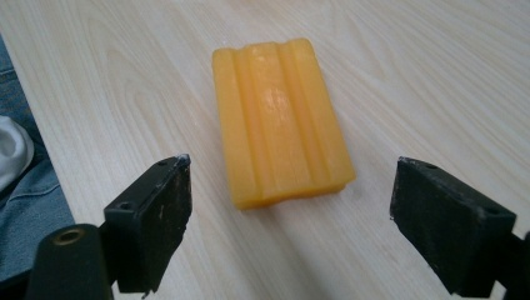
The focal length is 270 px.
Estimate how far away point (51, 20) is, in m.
0.235
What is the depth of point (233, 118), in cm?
16.4
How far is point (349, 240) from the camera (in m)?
0.167
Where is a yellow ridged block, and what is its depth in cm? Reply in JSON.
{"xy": [288, 160], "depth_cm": 15.4}
